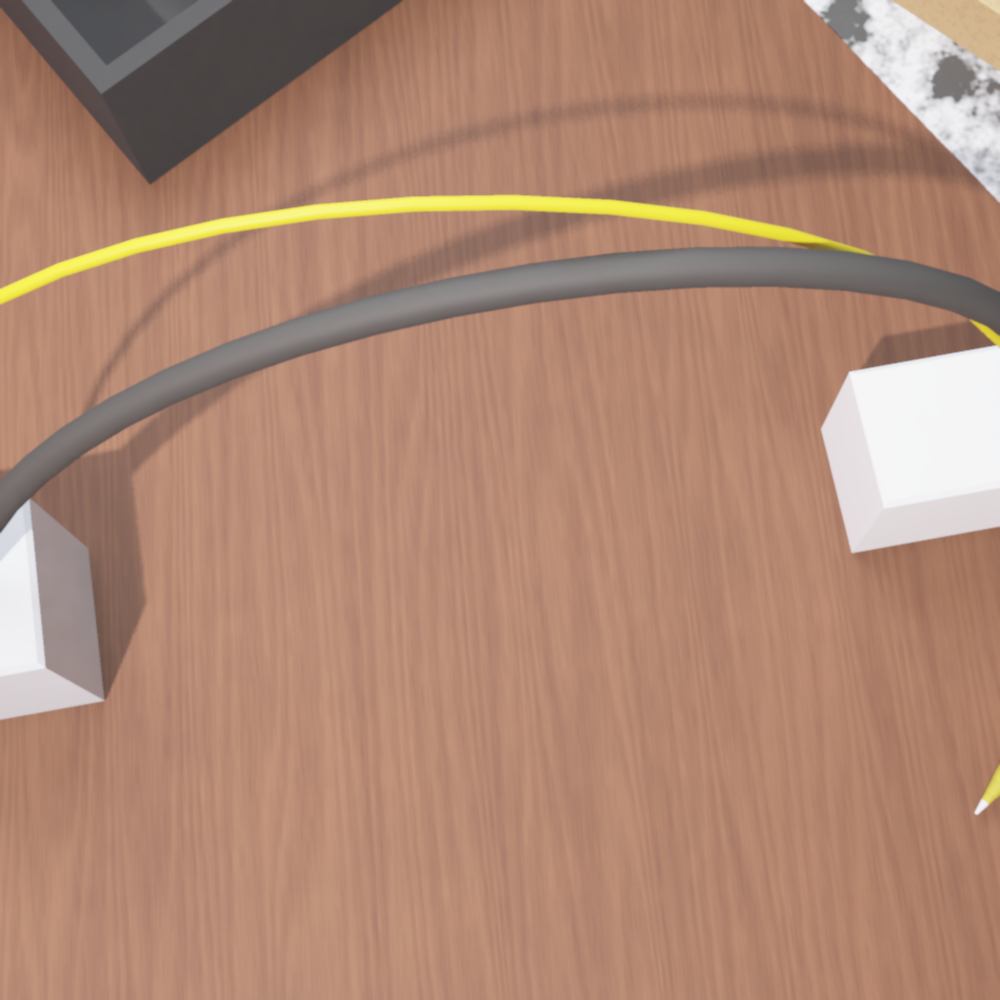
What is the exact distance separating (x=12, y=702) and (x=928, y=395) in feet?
1.171

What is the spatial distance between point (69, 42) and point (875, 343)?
0.344m

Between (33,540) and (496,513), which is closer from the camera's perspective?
(33,540)

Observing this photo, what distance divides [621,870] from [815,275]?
0.271 meters

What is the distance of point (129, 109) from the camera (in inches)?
24.78

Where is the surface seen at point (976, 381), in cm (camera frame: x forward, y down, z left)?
(57.2, -4.3, -17.2)

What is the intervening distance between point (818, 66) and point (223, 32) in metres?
0.255

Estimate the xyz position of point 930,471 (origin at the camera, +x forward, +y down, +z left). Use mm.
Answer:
(563, -10, -153)

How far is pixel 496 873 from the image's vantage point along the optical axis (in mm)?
597

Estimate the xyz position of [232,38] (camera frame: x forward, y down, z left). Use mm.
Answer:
(639, -187, 108)

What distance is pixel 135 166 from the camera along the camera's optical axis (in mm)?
680

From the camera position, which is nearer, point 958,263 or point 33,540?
point 33,540

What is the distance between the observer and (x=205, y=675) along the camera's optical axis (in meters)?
0.622

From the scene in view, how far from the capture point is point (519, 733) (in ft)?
2.006

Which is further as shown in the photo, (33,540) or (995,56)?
(995,56)

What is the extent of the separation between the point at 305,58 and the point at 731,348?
0.224 meters

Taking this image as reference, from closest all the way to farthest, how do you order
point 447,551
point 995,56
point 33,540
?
point 33,540
point 447,551
point 995,56

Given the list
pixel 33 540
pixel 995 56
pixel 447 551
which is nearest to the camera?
pixel 33 540

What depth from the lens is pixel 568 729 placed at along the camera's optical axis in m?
0.611

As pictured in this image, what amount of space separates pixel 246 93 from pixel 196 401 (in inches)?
5.36

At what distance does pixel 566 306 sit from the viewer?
66.0 cm

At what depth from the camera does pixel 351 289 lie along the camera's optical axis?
2.184 feet

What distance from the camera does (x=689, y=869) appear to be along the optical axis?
1.952 feet
